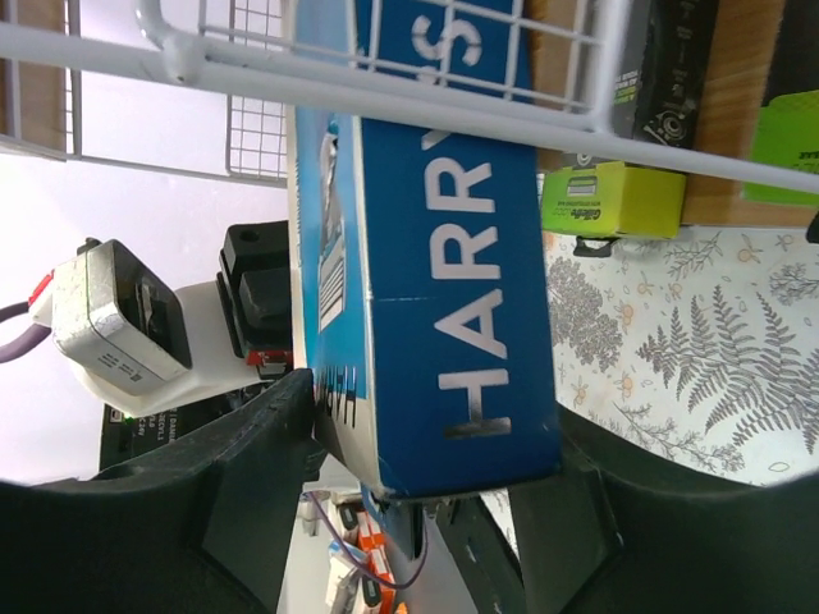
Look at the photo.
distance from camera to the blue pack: 8.4 cm
